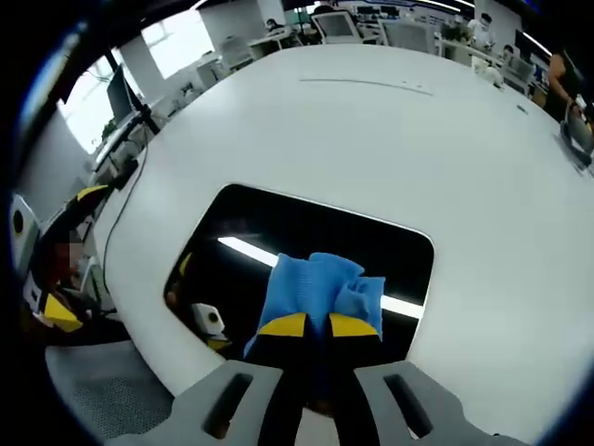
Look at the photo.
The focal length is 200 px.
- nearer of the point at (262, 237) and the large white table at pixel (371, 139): point at (262, 237)
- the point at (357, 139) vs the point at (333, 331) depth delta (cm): 13.2
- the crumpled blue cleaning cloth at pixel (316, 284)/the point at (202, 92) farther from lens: point at (202, 92)
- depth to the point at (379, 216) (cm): 16.2
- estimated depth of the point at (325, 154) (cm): 21.2
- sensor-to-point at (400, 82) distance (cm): 29.9
